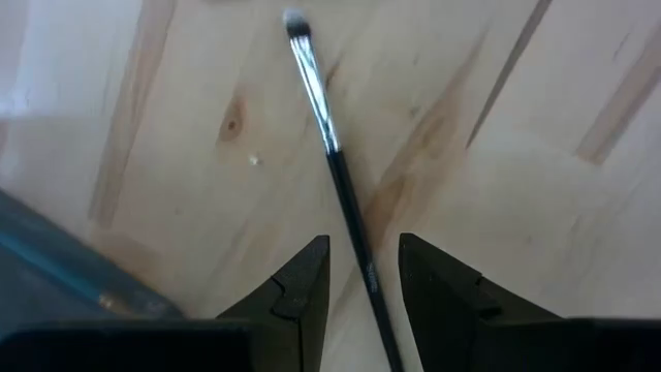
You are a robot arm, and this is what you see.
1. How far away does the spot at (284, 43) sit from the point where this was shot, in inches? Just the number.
4.6
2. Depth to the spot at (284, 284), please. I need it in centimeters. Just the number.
7.1
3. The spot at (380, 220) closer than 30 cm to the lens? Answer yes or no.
yes
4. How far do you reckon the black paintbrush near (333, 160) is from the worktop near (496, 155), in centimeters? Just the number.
5.7
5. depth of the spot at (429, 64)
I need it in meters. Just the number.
0.112
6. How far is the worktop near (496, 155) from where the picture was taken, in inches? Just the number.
4.5
